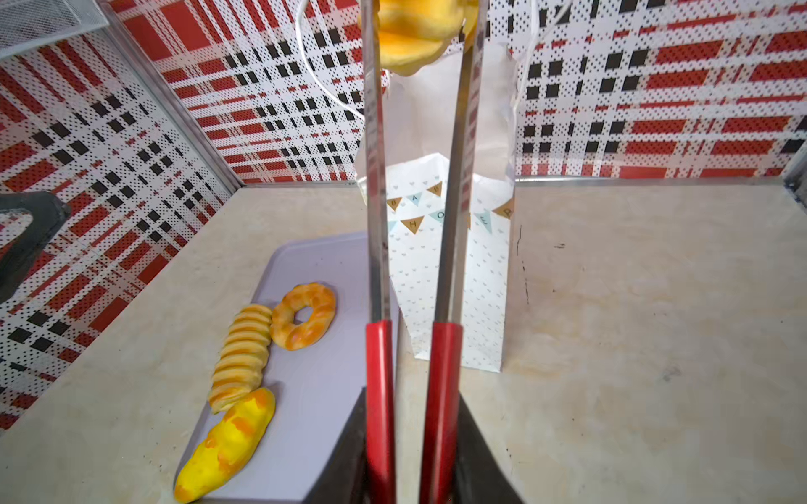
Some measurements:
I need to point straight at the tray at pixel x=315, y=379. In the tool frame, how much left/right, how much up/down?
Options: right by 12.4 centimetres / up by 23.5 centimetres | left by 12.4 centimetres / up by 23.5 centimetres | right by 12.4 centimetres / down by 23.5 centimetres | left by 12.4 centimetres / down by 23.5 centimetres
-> left by 12.4 centimetres / down by 23.5 centimetres
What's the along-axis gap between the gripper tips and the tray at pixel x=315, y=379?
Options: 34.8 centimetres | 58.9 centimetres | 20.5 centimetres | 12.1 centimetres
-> 20.5 centimetres
